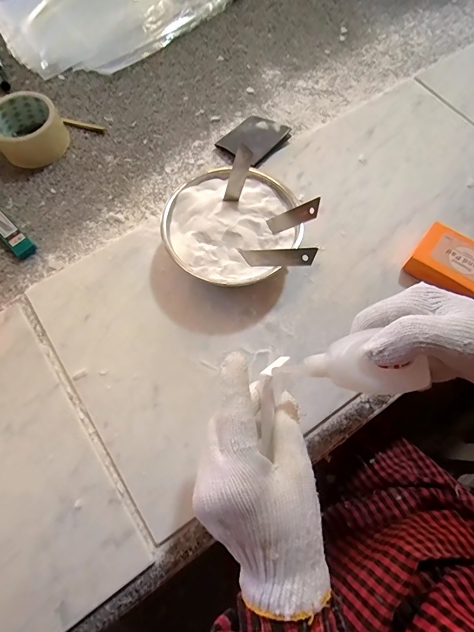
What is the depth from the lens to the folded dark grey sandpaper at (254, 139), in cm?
49.4
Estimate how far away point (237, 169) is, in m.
0.396
